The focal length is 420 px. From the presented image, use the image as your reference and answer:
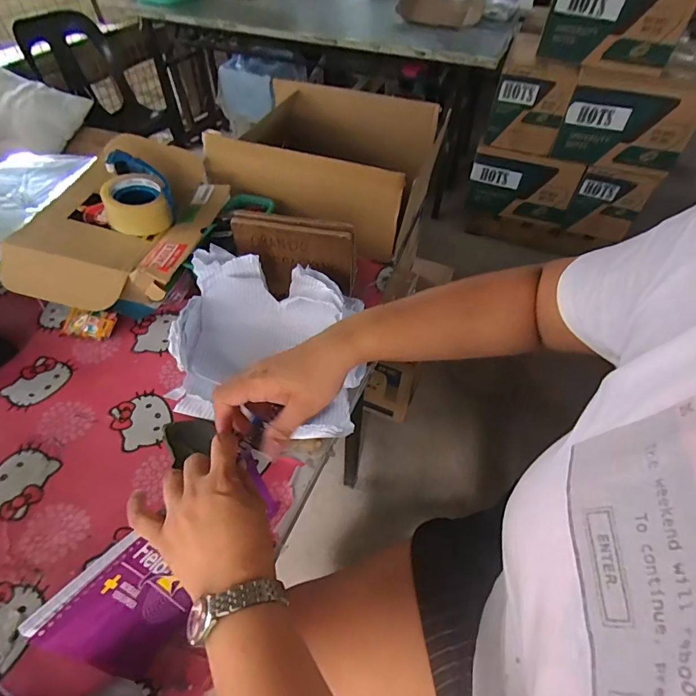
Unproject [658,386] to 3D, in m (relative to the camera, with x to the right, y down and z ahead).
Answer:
(0.170, 0.021, 0.230)

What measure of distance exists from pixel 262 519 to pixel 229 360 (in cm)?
35.9

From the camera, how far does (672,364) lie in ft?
0.743

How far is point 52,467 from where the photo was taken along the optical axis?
51.0 centimetres

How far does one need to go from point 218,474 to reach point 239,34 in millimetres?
2297

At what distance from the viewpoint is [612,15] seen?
145.5cm

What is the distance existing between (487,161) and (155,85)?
5.779 feet

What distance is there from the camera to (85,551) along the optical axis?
0.449 meters

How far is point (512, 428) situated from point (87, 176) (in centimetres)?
124.7

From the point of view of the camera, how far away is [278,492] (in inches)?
19.80

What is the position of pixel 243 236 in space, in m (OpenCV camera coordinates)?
(-0.162, -0.174, 0.651)

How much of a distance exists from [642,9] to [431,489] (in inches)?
71.85

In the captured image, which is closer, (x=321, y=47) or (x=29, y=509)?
(x=29, y=509)

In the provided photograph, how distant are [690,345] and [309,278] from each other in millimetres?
480

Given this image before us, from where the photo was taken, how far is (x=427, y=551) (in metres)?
0.512

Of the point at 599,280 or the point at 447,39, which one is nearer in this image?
the point at 599,280

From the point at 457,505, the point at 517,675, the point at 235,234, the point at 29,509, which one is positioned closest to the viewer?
the point at 517,675

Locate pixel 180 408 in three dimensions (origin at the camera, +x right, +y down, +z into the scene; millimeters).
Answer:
(-221, 79, 552)

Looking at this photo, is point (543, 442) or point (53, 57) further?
point (53, 57)

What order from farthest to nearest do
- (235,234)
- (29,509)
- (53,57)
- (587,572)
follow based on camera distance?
(53,57)
(235,234)
(29,509)
(587,572)

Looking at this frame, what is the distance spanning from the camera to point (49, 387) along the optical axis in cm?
58.1

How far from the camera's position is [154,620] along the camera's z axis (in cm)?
38.0

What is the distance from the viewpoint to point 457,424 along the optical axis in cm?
130.6
